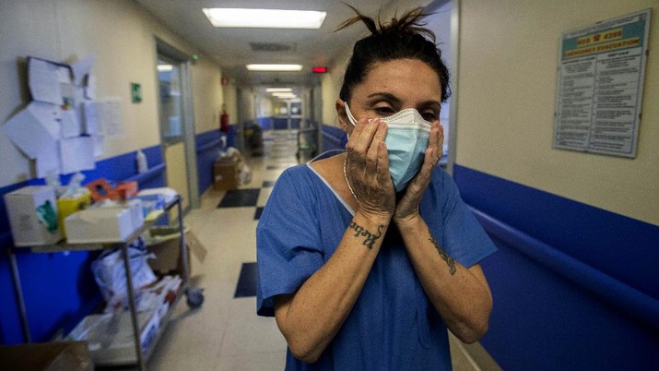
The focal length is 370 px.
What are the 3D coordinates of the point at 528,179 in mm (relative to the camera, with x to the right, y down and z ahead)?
(860, -26, 1593)

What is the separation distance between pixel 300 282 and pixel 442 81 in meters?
0.59

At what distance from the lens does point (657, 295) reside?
1.04 meters

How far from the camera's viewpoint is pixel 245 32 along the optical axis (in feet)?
14.6

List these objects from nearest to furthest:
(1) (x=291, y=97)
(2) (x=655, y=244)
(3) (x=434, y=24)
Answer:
(2) (x=655, y=244) < (3) (x=434, y=24) < (1) (x=291, y=97)

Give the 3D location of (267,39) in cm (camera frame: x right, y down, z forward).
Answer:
(-81, -191, 482)

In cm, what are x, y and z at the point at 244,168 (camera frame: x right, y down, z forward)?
(-160, -32, 697)

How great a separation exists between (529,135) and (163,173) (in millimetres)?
3607

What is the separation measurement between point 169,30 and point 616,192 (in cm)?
452

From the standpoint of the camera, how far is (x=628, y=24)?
1.10m

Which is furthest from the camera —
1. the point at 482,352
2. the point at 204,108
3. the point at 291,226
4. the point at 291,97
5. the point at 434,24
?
the point at 291,97

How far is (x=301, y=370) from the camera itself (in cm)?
86

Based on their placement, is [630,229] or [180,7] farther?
[180,7]

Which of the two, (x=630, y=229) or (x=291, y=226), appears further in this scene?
(x=630, y=229)

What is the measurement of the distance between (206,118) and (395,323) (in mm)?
5908

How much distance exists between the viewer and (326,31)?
4.43 m

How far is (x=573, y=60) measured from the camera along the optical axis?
131 centimetres

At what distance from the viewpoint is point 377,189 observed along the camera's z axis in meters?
0.72

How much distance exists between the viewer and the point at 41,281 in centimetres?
192

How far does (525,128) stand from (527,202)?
321 millimetres

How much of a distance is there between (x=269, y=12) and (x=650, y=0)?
331cm

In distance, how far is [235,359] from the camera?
2117 millimetres
